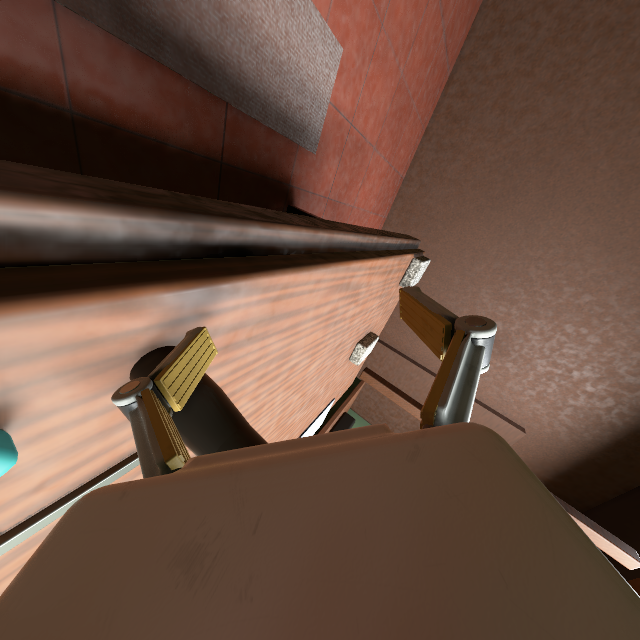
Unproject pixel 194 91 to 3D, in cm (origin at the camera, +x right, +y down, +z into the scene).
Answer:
(-43.0, -78.4, 77.5)

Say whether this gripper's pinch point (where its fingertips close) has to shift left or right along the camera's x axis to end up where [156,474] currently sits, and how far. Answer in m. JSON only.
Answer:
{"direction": "left", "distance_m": 0.044}

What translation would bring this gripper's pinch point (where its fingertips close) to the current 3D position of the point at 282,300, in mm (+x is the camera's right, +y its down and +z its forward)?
(-39, -27, 135)

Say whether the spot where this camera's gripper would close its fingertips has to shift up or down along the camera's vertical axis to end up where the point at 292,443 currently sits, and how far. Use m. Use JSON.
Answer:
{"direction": "down", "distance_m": 0.031}

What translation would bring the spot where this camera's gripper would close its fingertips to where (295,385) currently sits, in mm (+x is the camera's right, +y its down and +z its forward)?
(-49, 160, 385)

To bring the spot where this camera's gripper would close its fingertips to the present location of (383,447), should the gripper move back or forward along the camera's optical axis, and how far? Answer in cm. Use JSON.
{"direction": "back", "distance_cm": 12.5}

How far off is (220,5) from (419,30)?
160.2 centimetres

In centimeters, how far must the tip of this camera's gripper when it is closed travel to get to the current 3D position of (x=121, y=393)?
11.1

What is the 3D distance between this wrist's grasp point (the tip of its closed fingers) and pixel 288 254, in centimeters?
20.7

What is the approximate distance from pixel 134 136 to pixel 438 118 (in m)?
2.854

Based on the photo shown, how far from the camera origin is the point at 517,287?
2350 millimetres

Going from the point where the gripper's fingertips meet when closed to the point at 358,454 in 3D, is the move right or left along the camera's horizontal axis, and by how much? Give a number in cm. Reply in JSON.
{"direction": "right", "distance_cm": 2.0}

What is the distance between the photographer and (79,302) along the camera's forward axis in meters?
0.133

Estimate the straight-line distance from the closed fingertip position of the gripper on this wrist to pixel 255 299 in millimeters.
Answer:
110

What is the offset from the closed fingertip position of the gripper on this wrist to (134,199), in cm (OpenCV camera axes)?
(-13.9, -9.9, 1.1)

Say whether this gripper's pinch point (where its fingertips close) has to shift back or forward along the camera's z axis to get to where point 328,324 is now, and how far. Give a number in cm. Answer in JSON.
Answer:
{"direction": "forward", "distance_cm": 34.3}

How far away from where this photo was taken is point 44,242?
0.143 m

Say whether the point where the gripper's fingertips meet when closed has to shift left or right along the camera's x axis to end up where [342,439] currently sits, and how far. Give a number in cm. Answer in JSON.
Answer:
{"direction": "right", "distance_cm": 1.7}

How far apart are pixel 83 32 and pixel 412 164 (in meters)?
2.786

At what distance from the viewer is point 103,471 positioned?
21.3 cm
